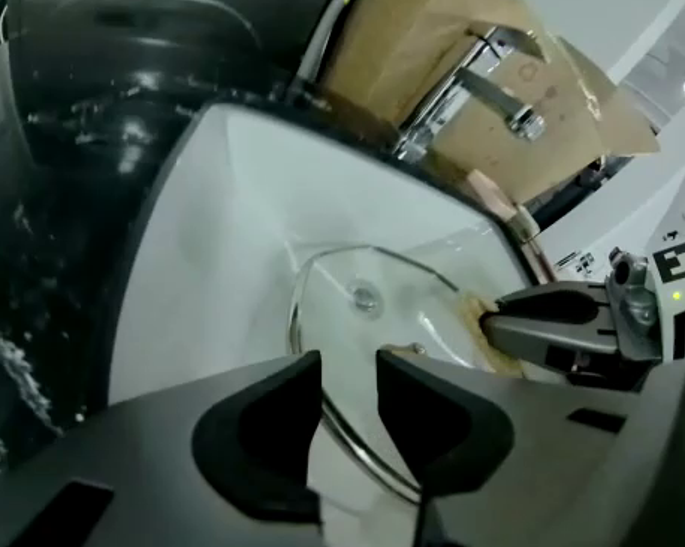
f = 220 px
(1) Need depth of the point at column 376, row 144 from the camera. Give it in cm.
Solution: Somewhere near 19.4 centimetres.
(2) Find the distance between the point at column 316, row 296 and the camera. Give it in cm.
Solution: The point at column 316, row 296 sits about 26.1 centimetres away.
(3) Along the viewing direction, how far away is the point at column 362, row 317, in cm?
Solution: I'd say 29.3 centimetres.
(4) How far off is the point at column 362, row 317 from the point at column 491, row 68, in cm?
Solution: They're about 33.7 centimetres apart.
